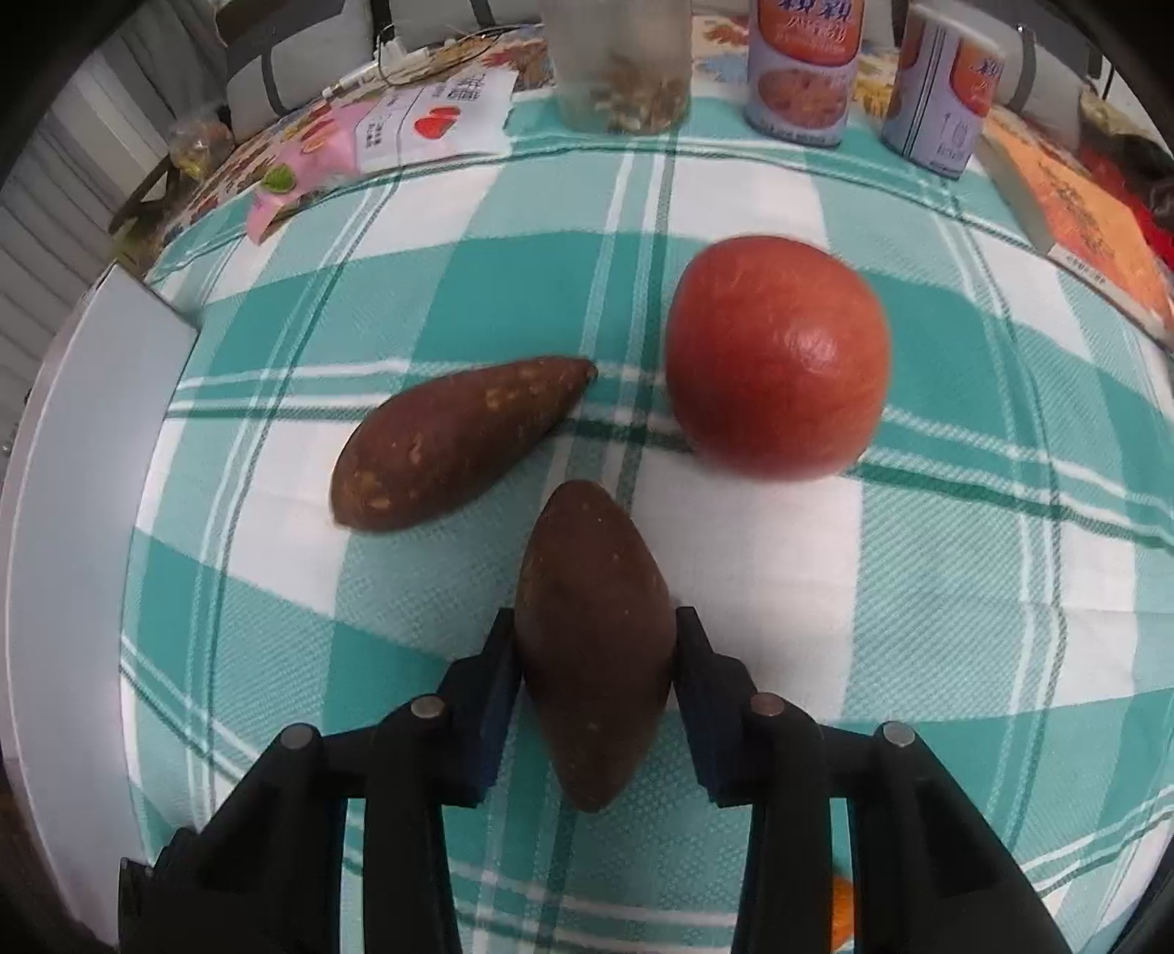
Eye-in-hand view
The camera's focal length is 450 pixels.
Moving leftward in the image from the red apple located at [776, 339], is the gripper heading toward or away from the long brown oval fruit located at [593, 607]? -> toward
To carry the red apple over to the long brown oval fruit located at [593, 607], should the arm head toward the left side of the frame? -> yes
